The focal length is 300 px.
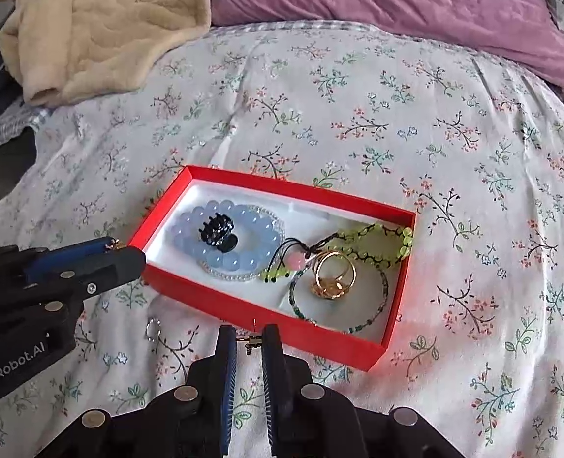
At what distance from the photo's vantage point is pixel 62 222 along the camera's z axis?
0.30 meters

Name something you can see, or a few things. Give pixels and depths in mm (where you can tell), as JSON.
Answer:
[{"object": "red box", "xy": [338, 346], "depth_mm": 159}, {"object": "small gold earring", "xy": [252, 344]}, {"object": "blue bead bracelet", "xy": [255, 248]}, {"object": "silver beaded ring", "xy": [152, 330]}, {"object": "beige blanket", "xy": [112, 9]}]

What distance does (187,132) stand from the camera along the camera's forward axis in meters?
0.35

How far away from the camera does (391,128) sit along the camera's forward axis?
30.2 centimetres

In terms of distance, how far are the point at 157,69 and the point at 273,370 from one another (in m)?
0.52

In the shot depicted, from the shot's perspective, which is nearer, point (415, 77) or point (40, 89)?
point (415, 77)

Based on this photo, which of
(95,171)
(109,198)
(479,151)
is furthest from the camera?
(95,171)

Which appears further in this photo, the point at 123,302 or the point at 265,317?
the point at 123,302

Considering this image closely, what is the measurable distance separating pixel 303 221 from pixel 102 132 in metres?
0.41

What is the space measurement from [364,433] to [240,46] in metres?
0.48

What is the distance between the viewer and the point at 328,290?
0.580 ft

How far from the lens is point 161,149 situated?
332 mm

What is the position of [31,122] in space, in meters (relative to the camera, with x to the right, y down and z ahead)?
(-0.645, -0.307, 0.562)

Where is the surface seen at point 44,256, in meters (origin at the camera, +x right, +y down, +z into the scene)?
(-0.123, 0.011, 0.122)

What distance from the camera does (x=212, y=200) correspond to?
22.6cm

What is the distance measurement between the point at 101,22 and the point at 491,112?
0.78 metres

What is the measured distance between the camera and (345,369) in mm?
182

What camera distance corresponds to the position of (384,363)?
17.9 cm
